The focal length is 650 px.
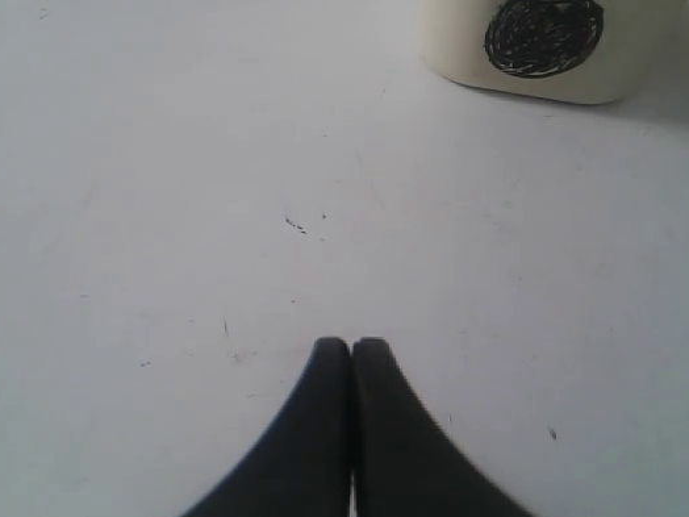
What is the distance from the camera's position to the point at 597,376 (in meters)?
0.270

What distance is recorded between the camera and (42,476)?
213 millimetres

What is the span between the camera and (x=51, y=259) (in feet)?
0.904

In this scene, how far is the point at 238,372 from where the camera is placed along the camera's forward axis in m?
0.249

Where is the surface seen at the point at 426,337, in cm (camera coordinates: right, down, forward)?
(3.4, 3.3, 27.3)

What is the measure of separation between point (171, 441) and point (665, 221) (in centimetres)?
27.1

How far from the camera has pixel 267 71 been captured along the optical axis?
406 millimetres

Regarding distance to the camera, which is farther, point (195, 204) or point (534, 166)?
point (534, 166)

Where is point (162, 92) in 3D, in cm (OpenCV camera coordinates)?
(-10.7, -9.7, 37.4)

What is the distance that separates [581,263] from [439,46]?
0.165m

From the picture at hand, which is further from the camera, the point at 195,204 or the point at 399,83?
the point at 399,83

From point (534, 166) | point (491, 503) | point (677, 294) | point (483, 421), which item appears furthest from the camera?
point (534, 166)

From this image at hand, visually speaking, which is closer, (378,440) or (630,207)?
(378,440)

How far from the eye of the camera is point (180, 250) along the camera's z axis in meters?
0.289

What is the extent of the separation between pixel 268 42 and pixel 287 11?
51 mm

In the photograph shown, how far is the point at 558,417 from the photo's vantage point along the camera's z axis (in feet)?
0.833

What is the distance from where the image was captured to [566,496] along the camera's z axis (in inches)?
9.14

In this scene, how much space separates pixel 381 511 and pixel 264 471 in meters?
0.015

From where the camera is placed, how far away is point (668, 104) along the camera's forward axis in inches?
16.91

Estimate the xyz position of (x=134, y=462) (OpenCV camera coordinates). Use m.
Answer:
(-0.069, 0.067, 0.221)

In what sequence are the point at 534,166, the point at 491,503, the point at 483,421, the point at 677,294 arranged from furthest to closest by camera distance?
1. the point at 534,166
2. the point at 677,294
3. the point at 483,421
4. the point at 491,503

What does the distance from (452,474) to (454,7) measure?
0.331 meters

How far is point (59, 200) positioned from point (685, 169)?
1.123 ft
